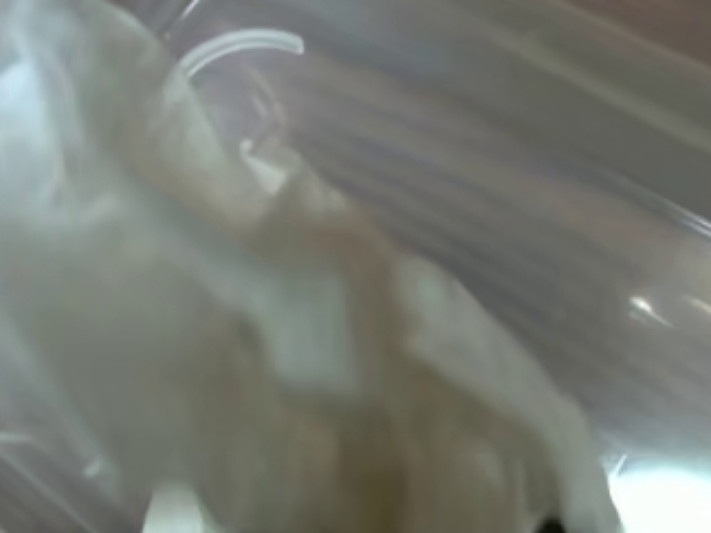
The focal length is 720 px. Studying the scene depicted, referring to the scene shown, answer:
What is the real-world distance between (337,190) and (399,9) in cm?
5.8

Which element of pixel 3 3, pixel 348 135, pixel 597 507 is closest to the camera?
pixel 597 507

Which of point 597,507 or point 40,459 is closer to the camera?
point 597,507

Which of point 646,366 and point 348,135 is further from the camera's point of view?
point 348,135

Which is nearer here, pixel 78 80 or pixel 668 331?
pixel 668 331

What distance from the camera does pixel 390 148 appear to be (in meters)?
0.201

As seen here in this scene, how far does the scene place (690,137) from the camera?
0.599ft

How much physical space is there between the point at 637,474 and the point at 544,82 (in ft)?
0.350

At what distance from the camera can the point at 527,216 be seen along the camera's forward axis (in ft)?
0.616

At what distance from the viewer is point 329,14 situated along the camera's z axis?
0.215 metres

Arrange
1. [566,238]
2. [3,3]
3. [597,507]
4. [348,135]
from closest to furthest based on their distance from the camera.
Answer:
[597,507]
[566,238]
[348,135]
[3,3]

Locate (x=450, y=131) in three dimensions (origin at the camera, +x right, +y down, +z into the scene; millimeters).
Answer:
(27, -37, 199)

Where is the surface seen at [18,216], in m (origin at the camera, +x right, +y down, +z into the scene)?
(-0.093, -0.014, 0.207)

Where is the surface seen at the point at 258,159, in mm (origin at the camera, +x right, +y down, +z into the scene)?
(-27, -30, 209)

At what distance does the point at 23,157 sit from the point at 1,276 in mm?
35

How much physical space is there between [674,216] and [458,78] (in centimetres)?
7.0

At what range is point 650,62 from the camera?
0.628 ft

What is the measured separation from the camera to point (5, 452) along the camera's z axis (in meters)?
0.198

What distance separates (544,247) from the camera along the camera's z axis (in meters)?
0.184

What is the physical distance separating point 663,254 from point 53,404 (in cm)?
16.4

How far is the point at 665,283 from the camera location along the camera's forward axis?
0.575ft

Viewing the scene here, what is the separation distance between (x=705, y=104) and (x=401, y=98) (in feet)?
0.271

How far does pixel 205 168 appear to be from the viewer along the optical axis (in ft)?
0.676
